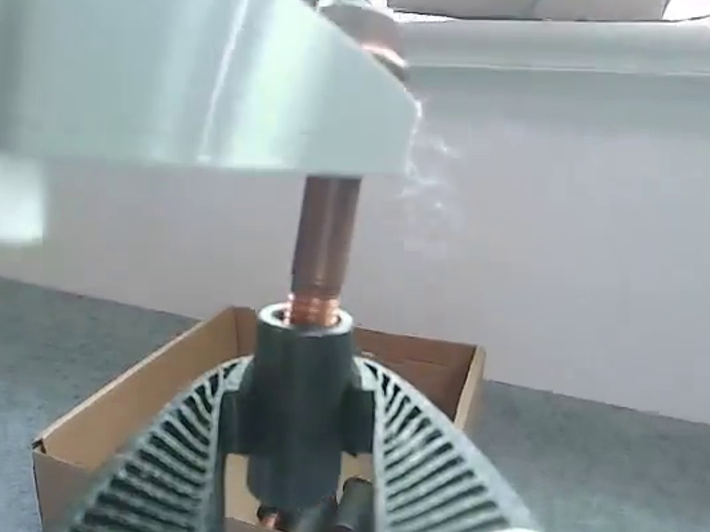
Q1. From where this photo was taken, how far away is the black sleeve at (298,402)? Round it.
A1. The camera is 11 centimetres from the black sleeve at (298,402).

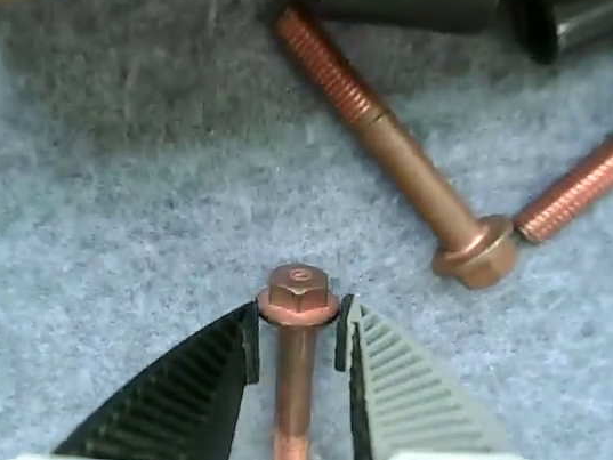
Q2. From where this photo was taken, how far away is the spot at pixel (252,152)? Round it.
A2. The camera is 12 centimetres from the spot at pixel (252,152).

